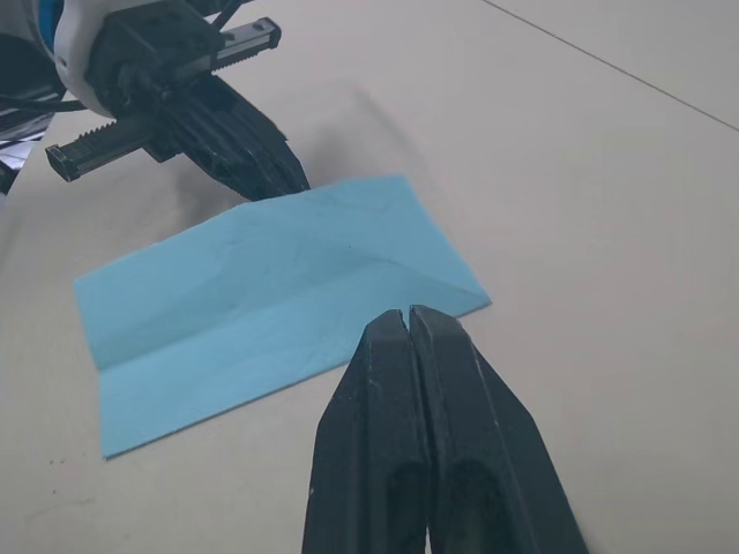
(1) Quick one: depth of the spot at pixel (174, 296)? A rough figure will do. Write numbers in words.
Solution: seventeen centimetres
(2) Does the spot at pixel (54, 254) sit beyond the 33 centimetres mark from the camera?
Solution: no
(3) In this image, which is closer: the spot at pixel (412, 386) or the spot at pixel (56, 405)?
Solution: the spot at pixel (412, 386)
